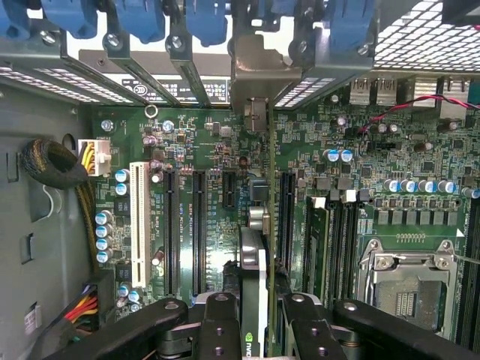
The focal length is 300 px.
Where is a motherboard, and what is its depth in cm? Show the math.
Position in the image: (370, 217)
Endpoints: (96, 201), (468, 225)
Span in the image = sqrt((468 - 96)^2 + (225 - 201)^2) = 373 px
Physical span: about 27.3 cm
Distance from the camera = focal length * physical span / span in the image = 300 * 27.3 / 373 = 22.0 cm
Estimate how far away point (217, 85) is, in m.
0.202
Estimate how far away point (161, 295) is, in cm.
21.7
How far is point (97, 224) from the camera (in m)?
0.205
